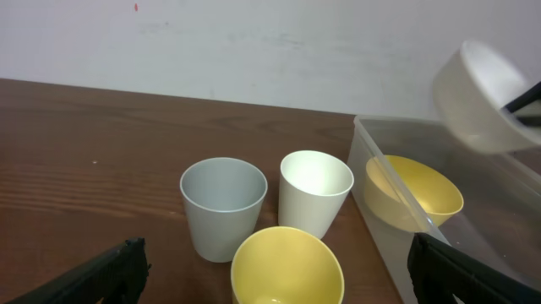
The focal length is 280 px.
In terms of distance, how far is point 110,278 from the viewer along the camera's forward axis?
75 millimetres

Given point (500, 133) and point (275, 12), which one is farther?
point (275, 12)

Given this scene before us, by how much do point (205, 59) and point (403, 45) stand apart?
1.298 ft

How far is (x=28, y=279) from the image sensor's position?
0.770 ft

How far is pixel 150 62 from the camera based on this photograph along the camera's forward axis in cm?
54.6

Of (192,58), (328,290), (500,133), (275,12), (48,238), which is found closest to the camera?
(328,290)

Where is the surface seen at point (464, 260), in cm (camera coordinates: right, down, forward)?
(4.6, 2.6, 6.5)

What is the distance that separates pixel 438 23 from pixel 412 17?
0.055 m

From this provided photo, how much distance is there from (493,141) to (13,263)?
1.440 feet

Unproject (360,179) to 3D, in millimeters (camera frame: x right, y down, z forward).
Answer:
(113, 35, 355)

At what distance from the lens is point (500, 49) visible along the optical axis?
554 mm

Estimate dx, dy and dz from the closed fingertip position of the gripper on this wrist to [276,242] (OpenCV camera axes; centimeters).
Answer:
(0.4, 3.7, 11.9)

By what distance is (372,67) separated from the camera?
568mm

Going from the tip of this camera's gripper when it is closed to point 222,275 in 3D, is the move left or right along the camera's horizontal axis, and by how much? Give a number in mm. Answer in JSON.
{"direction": "left", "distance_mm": 47}

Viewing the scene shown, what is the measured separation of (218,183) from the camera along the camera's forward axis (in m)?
0.287

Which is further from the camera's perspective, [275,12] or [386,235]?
[275,12]

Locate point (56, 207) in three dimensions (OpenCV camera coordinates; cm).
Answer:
(-24.2, 6.1, 30.3)

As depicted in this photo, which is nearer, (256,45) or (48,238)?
(48,238)

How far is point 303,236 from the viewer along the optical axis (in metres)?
0.212

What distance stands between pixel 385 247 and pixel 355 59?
392 millimetres

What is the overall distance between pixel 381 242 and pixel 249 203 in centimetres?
15.6

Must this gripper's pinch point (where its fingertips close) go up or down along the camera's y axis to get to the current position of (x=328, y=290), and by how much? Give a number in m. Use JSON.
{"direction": "down", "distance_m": 0.066}

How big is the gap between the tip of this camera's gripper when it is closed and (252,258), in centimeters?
12.3

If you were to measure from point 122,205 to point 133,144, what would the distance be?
0.134 metres

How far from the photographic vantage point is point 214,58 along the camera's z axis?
54.6cm

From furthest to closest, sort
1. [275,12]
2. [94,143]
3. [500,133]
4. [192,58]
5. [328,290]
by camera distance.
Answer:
[192,58]
[275,12]
[94,143]
[500,133]
[328,290]

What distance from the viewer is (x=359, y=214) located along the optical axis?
1.183 ft
